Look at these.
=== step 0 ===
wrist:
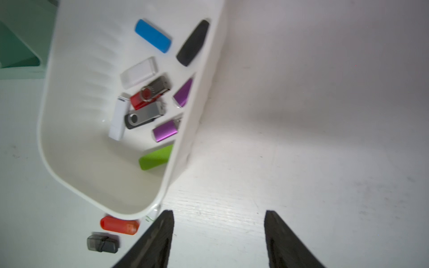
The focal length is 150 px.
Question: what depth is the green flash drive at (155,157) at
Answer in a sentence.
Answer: The green flash drive at (155,157) appears at a camera distance of 19.5 cm.

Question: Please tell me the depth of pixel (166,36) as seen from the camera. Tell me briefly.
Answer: The depth at pixel (166,36) is 18.9 cm.

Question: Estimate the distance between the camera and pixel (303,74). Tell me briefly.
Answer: Looking through the camera, pixel (303,74) is about 15.8 cm away.

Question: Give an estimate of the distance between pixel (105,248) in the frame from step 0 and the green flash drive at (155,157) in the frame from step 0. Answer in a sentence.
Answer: The Euclidean distance from pixel (105,248) in the frame from step 0 to the green flash drive at (155,157) in the frame from step 0 measures 15.7 cm.

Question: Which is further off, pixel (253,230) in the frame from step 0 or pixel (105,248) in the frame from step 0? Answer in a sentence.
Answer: Of pixel (253,230) in the frame from step 0 and pixel (105,248) in the frame from step 0, the one farther from the camera is pixel (105,248) in the frame from step 0.

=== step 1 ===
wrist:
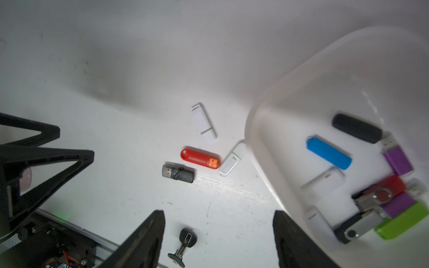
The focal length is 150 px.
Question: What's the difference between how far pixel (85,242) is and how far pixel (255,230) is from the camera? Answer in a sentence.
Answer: The difference in camera distance, pixel (85,242) minus pixel (255,230), is 6.1 cm.

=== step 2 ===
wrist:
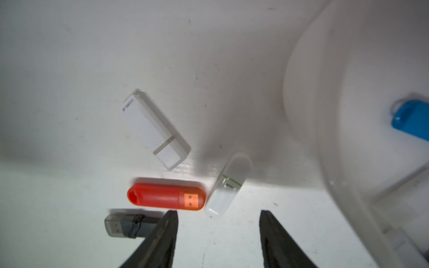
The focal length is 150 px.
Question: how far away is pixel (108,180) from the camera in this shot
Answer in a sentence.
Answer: From where the picture was taken, pixel (108,180) is about 12.3 cm away.

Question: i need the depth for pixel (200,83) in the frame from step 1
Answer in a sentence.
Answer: The distance between the lens and pixel (200,83) in the frame from step 1 is 21.7 cm.

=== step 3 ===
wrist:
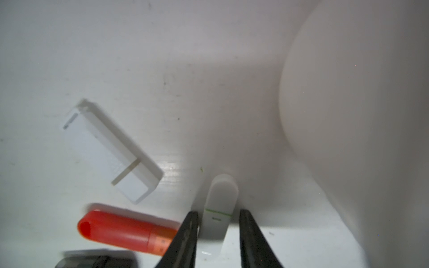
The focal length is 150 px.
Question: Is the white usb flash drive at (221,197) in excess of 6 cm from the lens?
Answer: yes

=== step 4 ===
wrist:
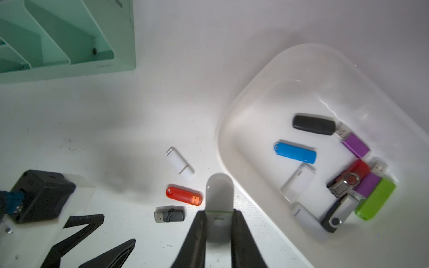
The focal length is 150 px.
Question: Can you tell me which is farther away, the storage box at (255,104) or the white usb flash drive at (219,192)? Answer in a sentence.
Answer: From the camera's viewpoint, the farther of the storage box at (255,104) and the white usb flash drive at (219,192) is the storage box.

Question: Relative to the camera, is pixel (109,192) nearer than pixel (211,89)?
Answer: no

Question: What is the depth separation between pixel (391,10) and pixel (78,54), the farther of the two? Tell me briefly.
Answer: Depth-wise, pixel (78,54) exceeds pixel (391,10) by 5.7 cm.

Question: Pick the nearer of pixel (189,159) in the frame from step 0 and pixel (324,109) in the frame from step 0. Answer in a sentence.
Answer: Out of pixel (189,159) in the frame from step 0 and pixel (324,109) in the frame from step 0, closest to the camera is pixel (324,109) in the frame from step 0.

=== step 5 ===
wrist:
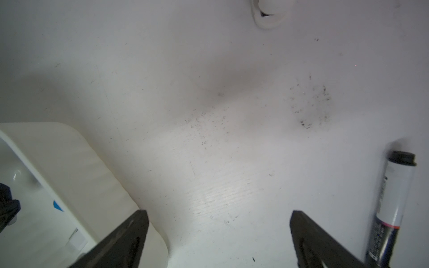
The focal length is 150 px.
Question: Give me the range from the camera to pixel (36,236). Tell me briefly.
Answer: The depth of pixel (36,236) is 21.3 cm.

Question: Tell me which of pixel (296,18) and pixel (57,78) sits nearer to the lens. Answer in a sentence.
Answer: Weighing pixel (296,18) against pixel (57,78) for camera distance, the nearer is pixel (296,18).

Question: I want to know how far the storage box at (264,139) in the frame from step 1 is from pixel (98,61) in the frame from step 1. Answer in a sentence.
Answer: In the real scene, the storage box at (264,139) in the frame from step 1 and pixel (98,61) in the frame from step 1 are separated by 28.7 cm, point to point.

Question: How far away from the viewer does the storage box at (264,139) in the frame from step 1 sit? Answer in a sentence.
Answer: The camera sees the storage box at (264,139) in the frame from step 1 at a depth of 20.9 cm.

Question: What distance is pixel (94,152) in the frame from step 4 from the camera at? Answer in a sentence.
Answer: Judging by eye, pixel (94,152) in the frame from step 4 is 27.6 cm from the camera.

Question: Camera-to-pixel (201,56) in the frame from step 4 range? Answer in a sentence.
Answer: Pixel (201,56) in the frame from step 4 appears at a camera distance of 23.1 cm.

